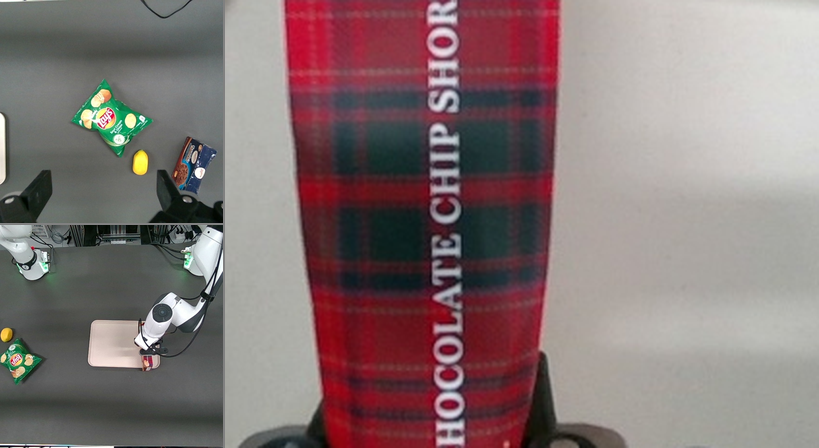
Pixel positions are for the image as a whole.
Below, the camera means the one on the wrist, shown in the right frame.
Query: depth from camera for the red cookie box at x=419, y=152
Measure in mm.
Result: Approximately 100 mm
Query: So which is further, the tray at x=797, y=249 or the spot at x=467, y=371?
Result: The tray at x=797, y=249
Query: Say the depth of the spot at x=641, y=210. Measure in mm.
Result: Approximately 224 mm
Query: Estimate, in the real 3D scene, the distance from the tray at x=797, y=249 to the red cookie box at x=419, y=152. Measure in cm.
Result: Approximately 16 cm
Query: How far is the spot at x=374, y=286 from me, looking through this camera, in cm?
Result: Approximately 11 cm
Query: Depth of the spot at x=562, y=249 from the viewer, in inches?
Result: Approximately 9 in
